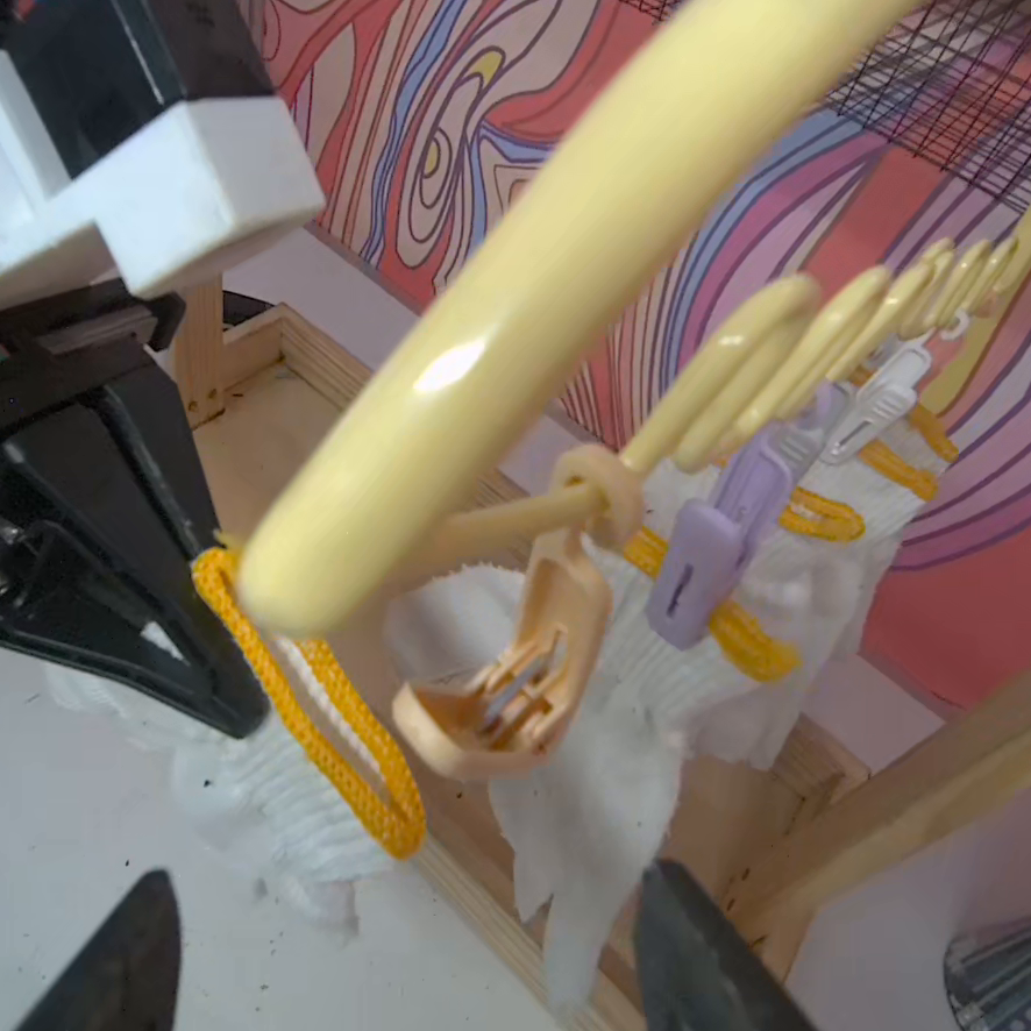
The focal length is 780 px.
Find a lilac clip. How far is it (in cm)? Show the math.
Location: (716, 538)
Opposite edges: (682, 507), (755, 553)
Size in pixels = sqrt((755 - 682)^2 + (553 - 507)^2) = 86 px
Physical size ≈ 2.1 cm
Depth = focal length * physical size / size in pixels = 780 * 2.1 / 86 = 19.0 cm
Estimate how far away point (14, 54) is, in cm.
13.9
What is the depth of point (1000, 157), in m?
0.484
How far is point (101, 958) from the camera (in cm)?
8.0
